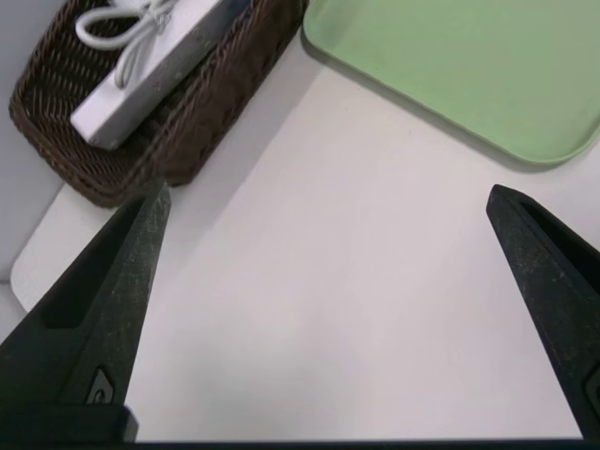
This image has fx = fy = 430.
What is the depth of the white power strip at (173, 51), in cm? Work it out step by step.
Physical size ≈ 4.6 cm
Endpoints: (157, 36), (192, 68)
Apparent size = sqrt((192 - 157)^2 + (68 - 36)^2) = 47 px
Depth = focal length * physical size / apparent size = 430 * 4.6 / 47 = 42.1 cm
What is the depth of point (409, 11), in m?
0.375
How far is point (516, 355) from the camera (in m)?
0.297
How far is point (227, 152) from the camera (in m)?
0.427
